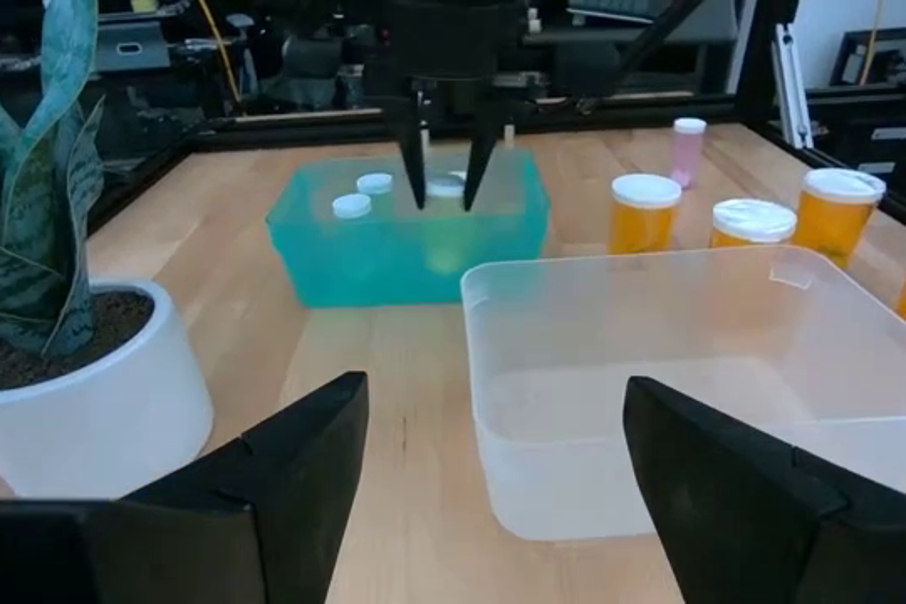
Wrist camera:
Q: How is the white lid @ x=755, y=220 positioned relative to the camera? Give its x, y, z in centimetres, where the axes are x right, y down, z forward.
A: (18.2, -5.2, 32.0)
